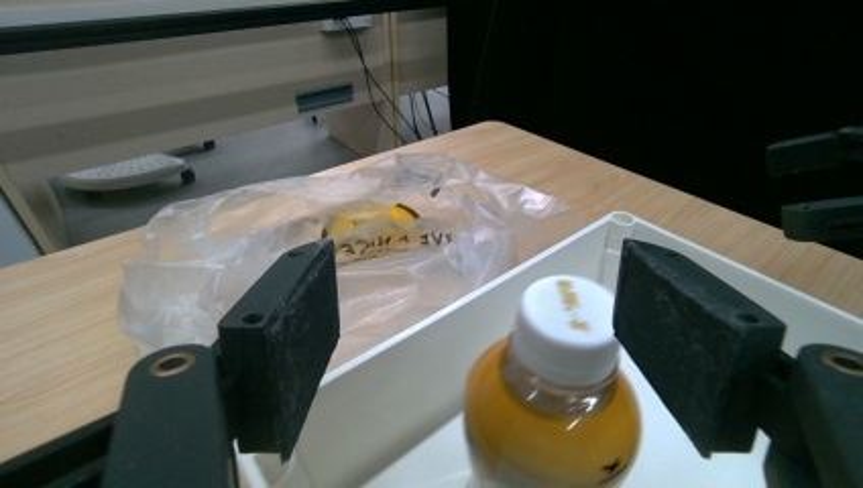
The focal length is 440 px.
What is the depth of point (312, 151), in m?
2.063
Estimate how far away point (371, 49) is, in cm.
156.0
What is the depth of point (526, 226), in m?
0.361
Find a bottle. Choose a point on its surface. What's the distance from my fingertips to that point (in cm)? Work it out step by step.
Where the fingertips would meet: at (469, 273), depth ≈ 11.4 cm
Bottle: at (554, 407), depth ≈ 13.1 cm
Forward = object depth - fingertip depth = 13.1 - 11.4 = 1.7 cm
Right of the fingertips ≈ 2.7 cm
Down from the fingertips ≈ 4.1 cm
Total distance = √(forward² + right² + down²) = √(1.7² + 2.7² + 4.1²) = 5.2 cm
